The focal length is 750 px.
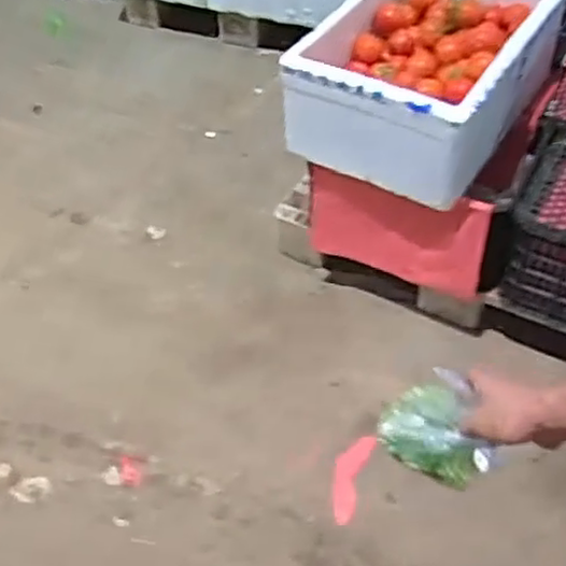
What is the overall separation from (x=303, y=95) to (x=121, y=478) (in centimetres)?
89.2

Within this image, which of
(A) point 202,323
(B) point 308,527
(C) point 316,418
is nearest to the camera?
(B) point 308,527

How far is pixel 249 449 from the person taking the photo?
65.45 inches

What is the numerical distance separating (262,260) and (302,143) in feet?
2.007

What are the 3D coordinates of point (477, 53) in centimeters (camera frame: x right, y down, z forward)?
(41.3, -48.9, 160.4)

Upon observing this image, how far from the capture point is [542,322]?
169.3 centimetres

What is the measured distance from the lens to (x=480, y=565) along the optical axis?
57.56 inches

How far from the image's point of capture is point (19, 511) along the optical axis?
1.599 metres

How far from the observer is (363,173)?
1582 millimetres

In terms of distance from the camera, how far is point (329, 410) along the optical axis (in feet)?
5.668

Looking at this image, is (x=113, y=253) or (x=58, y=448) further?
(x=113, y=253)

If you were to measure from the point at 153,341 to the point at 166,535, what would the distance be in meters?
0.525

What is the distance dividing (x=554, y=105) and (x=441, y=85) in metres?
0.354

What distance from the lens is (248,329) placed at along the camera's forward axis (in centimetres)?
193.1

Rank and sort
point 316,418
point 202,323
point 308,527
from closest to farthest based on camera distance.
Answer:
point 308,527 < point 316,418 < point 202,323

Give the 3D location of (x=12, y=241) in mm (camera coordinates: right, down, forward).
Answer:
(-778, -119, 2145)

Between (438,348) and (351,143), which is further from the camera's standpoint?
(438,348)

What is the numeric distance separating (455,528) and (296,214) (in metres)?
0.819

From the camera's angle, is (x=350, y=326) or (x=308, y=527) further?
(x=350, y=326)

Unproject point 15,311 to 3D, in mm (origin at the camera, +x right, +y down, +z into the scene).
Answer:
(-686, 73, 1919)

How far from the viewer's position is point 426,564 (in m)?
1.479

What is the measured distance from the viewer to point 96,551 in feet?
5.047

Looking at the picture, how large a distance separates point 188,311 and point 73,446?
0.470 metres
